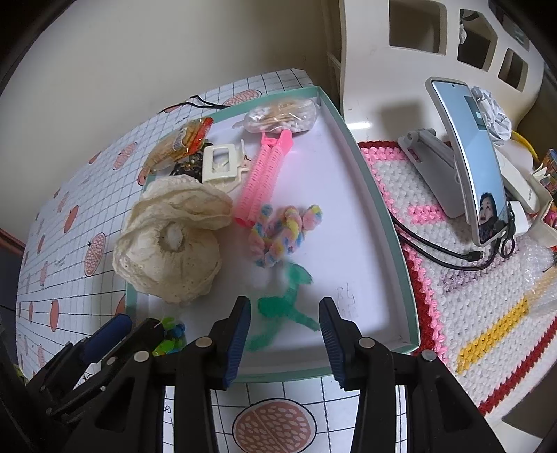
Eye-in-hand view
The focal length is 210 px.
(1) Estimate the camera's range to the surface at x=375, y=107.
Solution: About 19.9 centimeters.
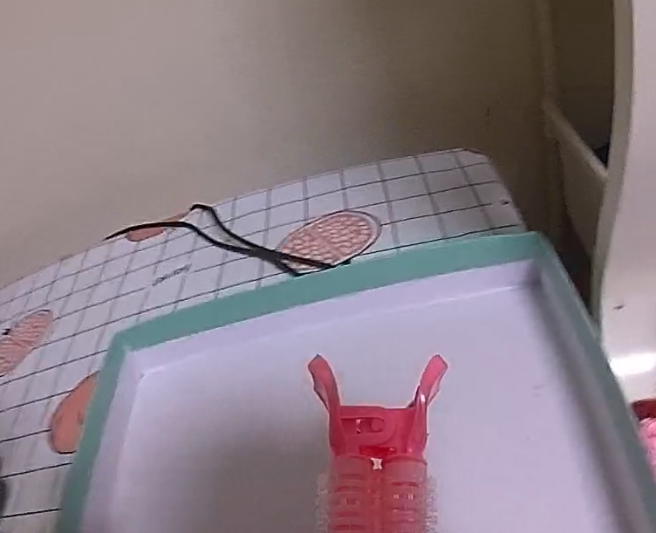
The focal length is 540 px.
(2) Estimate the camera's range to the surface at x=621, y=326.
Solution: About 21.4 centimeters.
